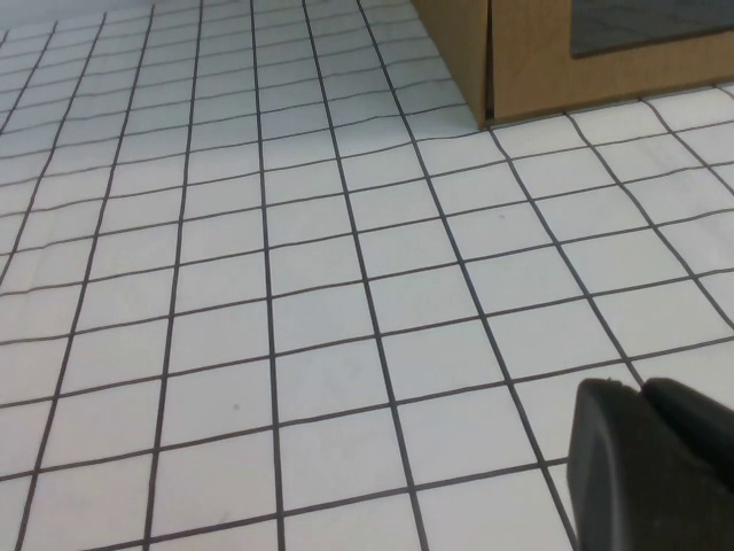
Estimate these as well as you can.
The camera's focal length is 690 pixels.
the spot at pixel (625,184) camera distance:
37 centimetres
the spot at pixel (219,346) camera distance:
32 centimetres
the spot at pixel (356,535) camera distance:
24 centimetres
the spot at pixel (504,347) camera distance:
30 centimetres
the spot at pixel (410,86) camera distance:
49 centimetres
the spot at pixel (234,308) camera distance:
34 centimetres
